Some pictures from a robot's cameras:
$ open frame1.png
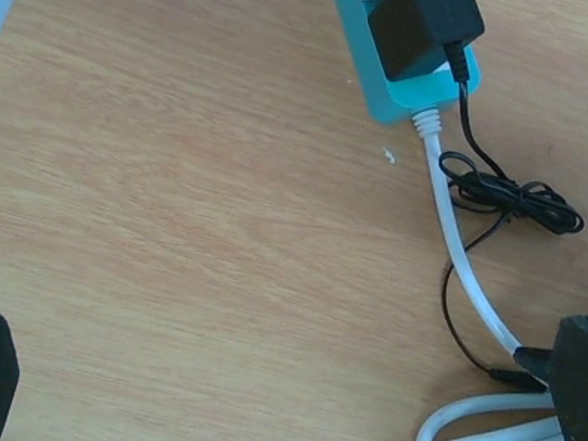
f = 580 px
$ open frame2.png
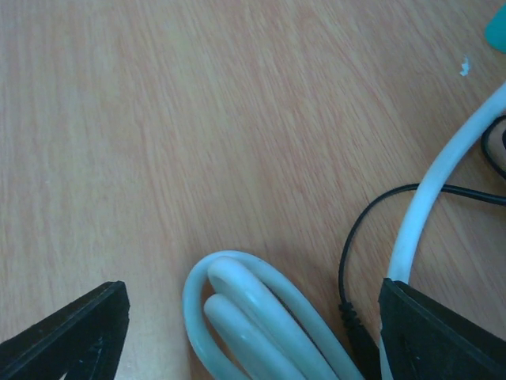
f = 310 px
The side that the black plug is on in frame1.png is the right.
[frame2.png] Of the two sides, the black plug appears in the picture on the right.
